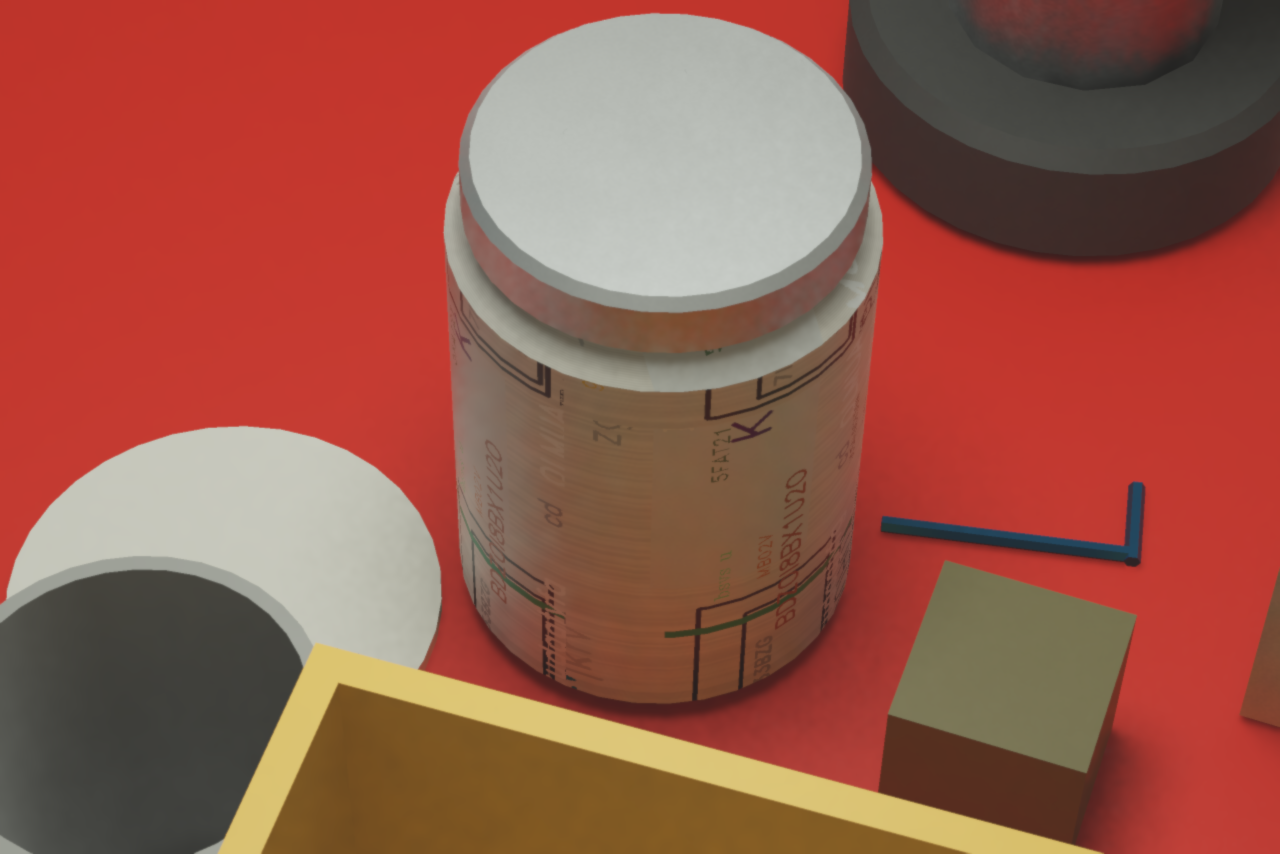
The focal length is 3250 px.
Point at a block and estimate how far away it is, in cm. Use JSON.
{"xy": [1006, 703], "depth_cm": 62.3}
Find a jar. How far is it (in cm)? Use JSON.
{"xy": [660, 353], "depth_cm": 58.5}
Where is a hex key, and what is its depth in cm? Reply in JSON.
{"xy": [1038, 541], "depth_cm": 69.3}
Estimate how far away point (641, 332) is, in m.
0.579
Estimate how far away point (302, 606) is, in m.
0.679
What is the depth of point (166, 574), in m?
0.580
